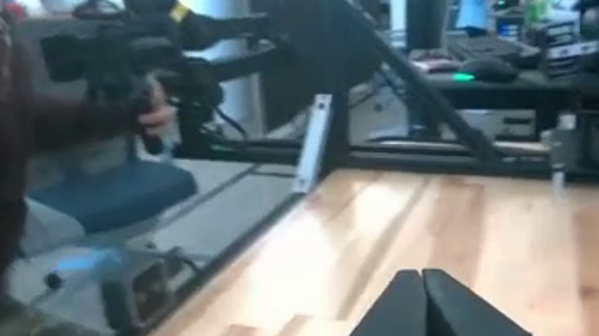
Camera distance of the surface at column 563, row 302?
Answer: 42 centimeters
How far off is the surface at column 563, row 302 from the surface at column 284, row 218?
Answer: 32 centimeters
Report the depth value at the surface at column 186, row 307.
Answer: 48 centimeters
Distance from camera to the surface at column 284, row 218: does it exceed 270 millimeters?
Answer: Yes
